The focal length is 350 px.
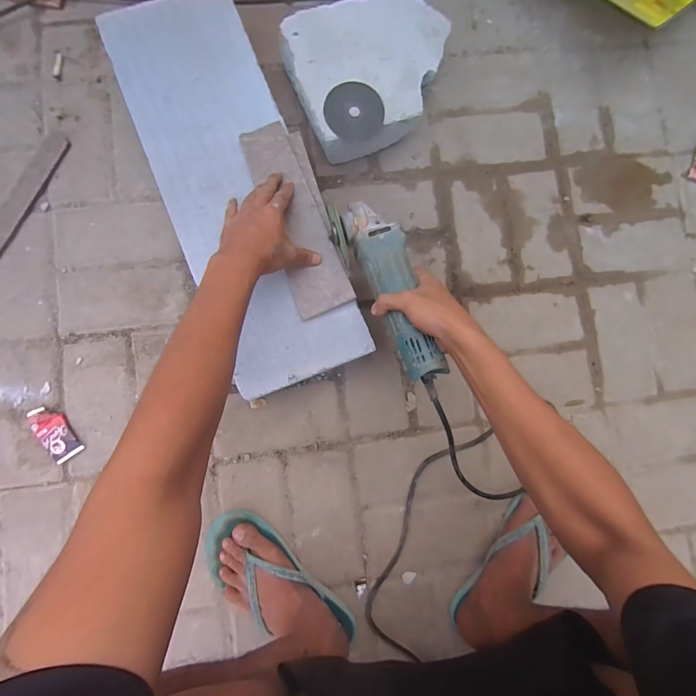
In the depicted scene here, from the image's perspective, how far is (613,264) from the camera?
1.951 ft

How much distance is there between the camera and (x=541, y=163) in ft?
1.966

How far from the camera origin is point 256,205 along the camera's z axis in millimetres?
429

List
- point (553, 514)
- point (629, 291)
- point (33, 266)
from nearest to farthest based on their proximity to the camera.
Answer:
1. point (553, 514)
2. point (33, 266)
3. point (629, 291)

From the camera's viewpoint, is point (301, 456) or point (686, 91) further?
point (686, 91)

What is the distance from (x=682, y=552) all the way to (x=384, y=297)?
64.6cm

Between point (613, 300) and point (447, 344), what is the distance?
399 mm

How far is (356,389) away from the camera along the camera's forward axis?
0.555m

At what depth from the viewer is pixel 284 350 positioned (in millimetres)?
480

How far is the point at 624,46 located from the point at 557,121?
18.7 cm

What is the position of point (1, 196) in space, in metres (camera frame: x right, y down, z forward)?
(-0.524, -0.229, 0.527)

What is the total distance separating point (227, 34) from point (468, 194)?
42.8 cm

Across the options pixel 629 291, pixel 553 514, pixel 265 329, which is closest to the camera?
pixel 553 514

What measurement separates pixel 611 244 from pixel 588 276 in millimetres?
75

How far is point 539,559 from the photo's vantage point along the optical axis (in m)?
0.501

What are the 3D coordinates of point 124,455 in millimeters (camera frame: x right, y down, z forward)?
(-138, 66, 216)

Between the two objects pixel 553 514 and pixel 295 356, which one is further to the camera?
pixel 295 356

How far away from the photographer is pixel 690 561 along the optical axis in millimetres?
558

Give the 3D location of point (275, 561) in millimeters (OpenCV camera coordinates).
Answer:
(-103, 303, 494)

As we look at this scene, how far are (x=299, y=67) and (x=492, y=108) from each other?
0.333m

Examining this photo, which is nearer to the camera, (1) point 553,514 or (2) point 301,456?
(1) point 553,514

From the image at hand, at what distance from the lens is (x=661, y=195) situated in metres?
0.605

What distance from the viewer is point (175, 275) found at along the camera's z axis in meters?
0.545
